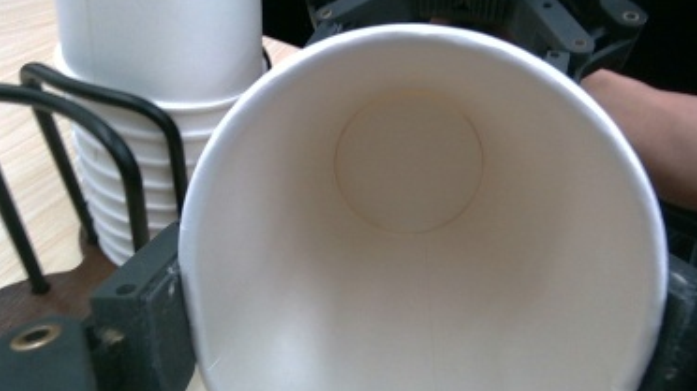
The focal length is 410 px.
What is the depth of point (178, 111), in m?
0.16
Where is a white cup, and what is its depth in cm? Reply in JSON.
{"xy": [420, 251], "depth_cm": 15.5}
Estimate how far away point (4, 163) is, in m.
0.28
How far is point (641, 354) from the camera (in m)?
0.06
